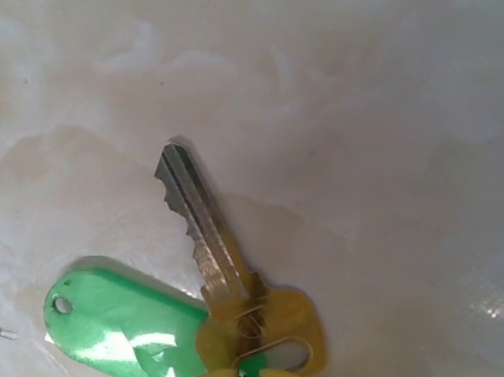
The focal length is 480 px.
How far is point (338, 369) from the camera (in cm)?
9.6
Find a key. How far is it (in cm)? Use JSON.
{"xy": [255, 316], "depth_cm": 9.3}
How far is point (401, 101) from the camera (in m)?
0.08
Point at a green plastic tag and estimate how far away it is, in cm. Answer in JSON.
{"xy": [124, 328], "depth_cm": 9.9}
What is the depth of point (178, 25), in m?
0.08
